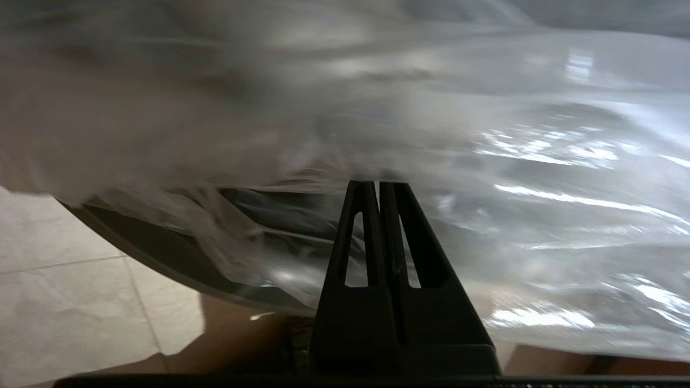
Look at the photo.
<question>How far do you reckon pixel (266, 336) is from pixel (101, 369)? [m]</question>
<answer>0.251 metres or so.</answer>
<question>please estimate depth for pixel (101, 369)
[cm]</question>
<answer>Roughly 54.1 centimetres.</answer>
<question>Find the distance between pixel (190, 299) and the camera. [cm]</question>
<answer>Estimated at 51.3 centimetres.</answer>
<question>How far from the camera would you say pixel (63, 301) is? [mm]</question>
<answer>455 millimetres, roughly.</answer>
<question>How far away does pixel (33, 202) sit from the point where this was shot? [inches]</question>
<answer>About 15.0 inches.</answer>
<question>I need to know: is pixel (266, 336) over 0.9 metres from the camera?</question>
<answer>No.</answer>
